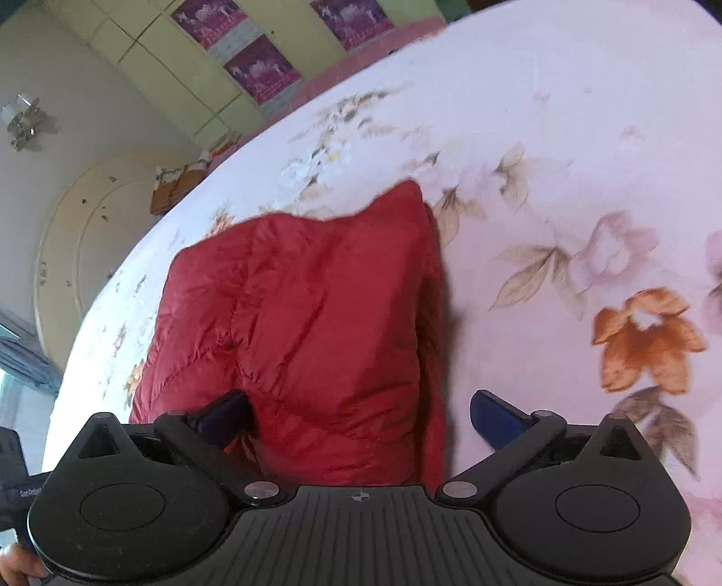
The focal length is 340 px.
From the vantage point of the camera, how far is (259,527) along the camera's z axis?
1.85 inches

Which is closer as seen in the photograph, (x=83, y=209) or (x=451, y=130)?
(x=451, y=130)

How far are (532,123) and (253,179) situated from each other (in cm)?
38.1

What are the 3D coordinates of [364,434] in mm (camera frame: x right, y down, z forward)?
(1, 41, 108)

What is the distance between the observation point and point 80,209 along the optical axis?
3.801ft

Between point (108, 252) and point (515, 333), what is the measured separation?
5.740 feet

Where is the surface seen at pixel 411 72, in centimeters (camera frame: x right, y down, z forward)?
(6.5, -31.0, 34.7)

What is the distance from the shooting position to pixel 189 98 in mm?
1824

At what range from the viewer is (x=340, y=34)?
1.62 m

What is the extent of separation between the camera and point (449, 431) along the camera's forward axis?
0.470 feet

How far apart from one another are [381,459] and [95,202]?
74.02 inches

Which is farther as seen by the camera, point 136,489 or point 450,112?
point 450,112

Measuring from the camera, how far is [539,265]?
15.7 centimetres

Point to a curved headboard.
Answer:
(68,235)

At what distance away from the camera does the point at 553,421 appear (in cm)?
7.8

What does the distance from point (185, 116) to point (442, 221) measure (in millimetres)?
2601

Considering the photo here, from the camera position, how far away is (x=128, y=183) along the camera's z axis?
146.1cm

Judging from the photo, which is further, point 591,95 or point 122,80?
point 122,80
